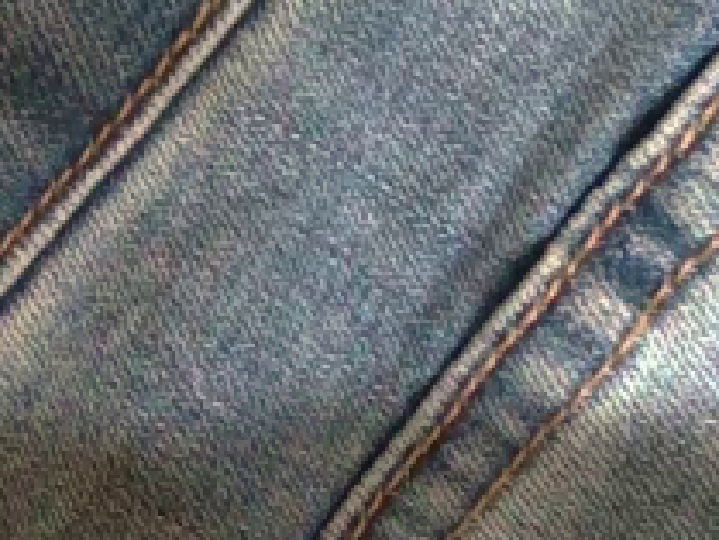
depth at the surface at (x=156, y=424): 9.3cm
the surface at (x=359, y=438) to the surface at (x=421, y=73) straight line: 3.1cm
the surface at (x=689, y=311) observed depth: 9.3cm
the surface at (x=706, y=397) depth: 9.5cm
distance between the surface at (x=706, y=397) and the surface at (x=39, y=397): 5.6cm
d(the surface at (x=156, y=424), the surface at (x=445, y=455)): 2.4cm
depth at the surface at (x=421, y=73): 9.1cm
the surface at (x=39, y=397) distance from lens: 9.2cm
